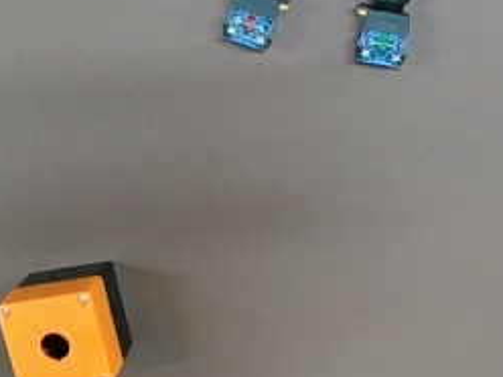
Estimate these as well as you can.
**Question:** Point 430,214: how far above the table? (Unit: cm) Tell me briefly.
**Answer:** It's 0.0 cm up.

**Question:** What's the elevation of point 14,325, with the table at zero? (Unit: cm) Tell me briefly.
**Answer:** It's 6.2 cm up.

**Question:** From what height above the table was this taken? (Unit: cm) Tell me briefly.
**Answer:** The camera is at 59.4 cm.

